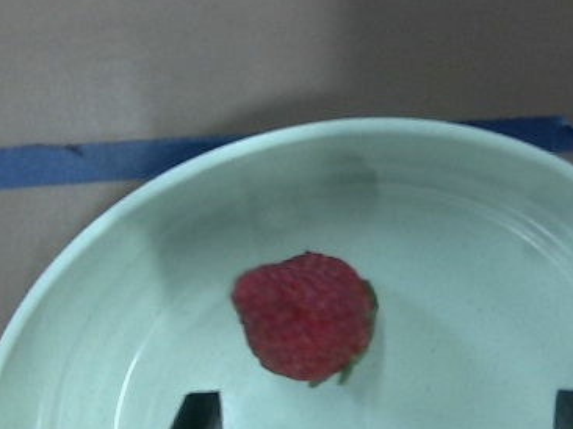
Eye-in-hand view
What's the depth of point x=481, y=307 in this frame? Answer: 19.2 centimetres
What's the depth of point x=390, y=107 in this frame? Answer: 18.4 centimetres
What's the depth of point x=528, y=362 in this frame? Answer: 19.6 centimetres
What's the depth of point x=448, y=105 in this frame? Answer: 18.4 centimetres
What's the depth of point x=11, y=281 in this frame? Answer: 19.3 centimetres
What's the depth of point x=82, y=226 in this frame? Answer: 19.0 centimetres
